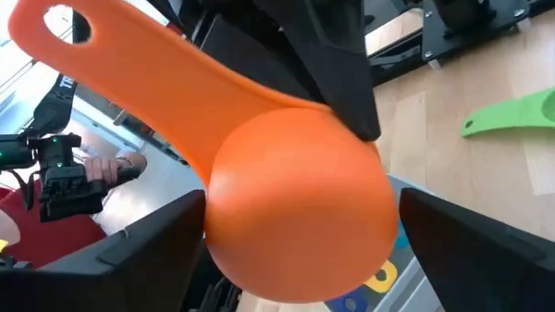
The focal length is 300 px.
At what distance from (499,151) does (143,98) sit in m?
0.340

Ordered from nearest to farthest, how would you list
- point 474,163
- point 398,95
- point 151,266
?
point 151,266 < point 474,163 < point 398,95

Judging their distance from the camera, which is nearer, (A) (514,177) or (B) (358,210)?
(B) (358,210)

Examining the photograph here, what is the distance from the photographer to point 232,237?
9.3 centimetres

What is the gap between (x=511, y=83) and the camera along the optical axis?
0.340 m

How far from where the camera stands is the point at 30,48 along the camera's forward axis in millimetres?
89

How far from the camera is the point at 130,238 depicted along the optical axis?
70 mm

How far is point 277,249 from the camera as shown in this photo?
95 millimetres

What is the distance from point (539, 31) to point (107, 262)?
0.482 m

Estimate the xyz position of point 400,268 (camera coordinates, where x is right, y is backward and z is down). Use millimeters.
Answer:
(115, -284, 106)

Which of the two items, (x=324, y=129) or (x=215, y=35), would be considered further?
(x=215, y=35)

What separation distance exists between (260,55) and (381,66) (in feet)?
1.401

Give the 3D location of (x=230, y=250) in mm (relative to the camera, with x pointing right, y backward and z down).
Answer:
(-15, -95, 30)

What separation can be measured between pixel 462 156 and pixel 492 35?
0.577 feet

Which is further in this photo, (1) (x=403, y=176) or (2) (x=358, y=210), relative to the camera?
(1) (x=403, y=176)

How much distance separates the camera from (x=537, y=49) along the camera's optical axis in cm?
34.1

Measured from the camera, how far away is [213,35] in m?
0.133

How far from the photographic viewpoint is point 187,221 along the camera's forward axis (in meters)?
0.089

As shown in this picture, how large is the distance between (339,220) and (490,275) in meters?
0.039

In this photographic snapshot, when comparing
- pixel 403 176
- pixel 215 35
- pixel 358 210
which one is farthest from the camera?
pixel 403 176

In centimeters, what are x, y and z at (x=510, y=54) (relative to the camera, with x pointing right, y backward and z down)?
(28.5, -36.5, -12.5)

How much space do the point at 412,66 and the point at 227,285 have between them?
0.454 m

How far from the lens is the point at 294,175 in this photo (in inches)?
3.48
